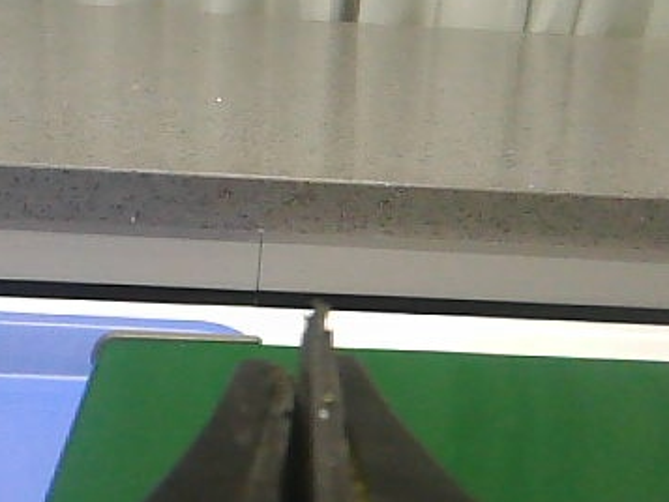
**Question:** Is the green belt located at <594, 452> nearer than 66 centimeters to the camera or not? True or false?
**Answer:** True

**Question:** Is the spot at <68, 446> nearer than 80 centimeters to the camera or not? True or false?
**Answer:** True

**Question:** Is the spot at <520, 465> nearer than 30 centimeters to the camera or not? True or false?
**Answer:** False

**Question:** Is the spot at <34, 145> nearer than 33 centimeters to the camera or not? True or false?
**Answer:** False

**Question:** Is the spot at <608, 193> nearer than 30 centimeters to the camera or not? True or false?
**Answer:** False

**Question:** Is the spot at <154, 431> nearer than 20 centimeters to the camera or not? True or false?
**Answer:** False

